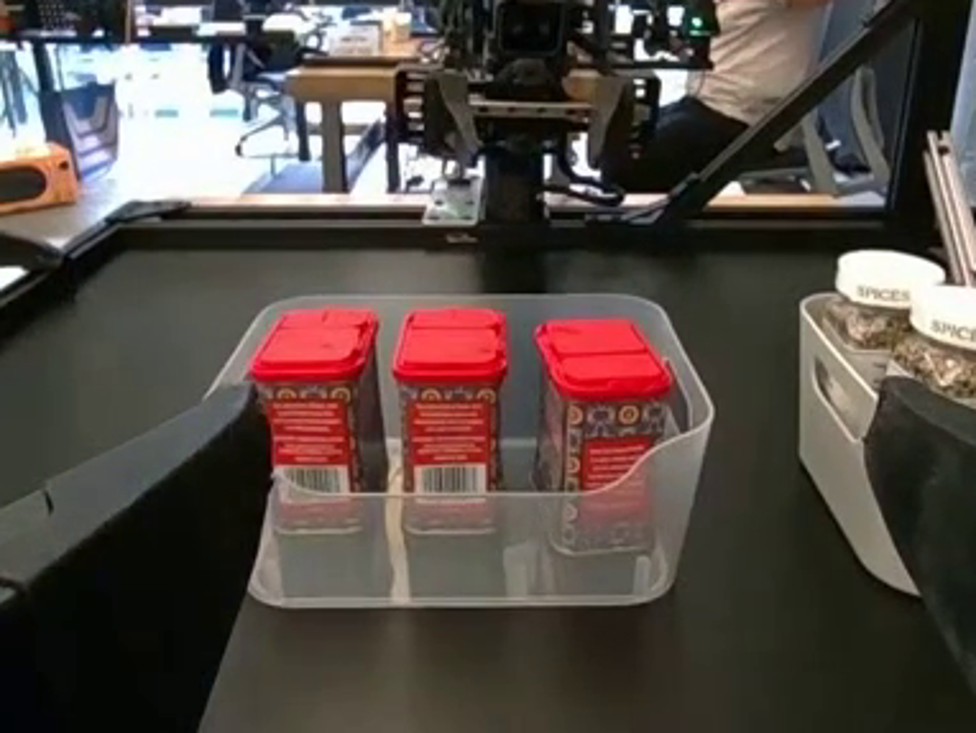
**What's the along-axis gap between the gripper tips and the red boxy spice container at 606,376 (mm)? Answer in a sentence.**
The gripper's remaining advance to be level with the red boxy spice container at 606,376 is 185 mm.

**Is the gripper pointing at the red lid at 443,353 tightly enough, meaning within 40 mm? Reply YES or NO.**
NO.

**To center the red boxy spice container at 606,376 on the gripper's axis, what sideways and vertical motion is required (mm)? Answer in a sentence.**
The alignment correction needed for the red boxy spice container at 606,376 in the gripper's own frame is 32 mm right and 85 mm down.

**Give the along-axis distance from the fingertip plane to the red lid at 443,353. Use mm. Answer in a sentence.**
The forward offset of the red lid at 443,353 from the gripper's fingertips along the gripper's axis is 203 mm.

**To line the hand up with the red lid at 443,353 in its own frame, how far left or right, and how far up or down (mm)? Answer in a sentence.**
To line the gripper up with the red lid at 443,353 in its own frame, it should move 31 mm left and 84 mm down.

